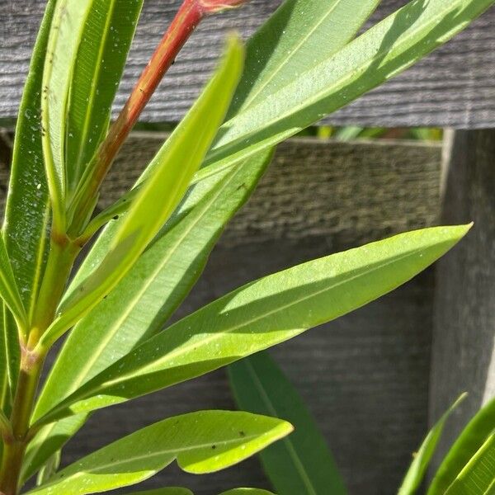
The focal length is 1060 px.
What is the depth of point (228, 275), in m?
0.38
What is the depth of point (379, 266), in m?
0.27
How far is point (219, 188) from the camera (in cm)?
30.5
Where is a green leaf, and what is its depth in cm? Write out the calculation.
Position in the image: (261, 318)
Edges: (40, 420), (466, 228)
Size in the image = √((466 − 40)² + (420 − 228)²) = 467 px
Real size ≈ 12.0 cm
Depth = focal length × real size ÷ size in the image = 1060 × 12.0 ÷ 467 = 27.2 cm
